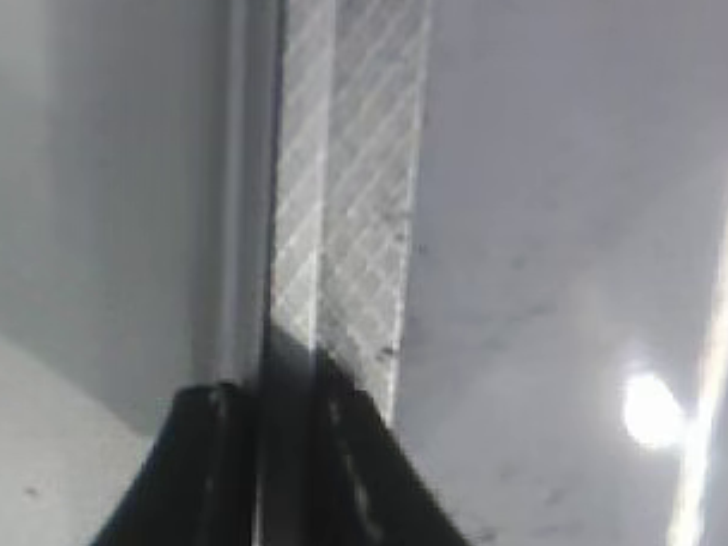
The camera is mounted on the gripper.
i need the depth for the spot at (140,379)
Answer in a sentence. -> From the lens, the spot at (140,379) is about 0.119 m away.
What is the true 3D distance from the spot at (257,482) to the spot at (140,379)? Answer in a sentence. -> The distance from the spot at (257,482) to the spot at (140,379) is 0.016 m.
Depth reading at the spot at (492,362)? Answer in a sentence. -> The range from the camera to the spot at (492,362) is 0.126 m.
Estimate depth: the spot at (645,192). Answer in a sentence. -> The distance from the camera to the spot at (645,192) is 0.123 m.
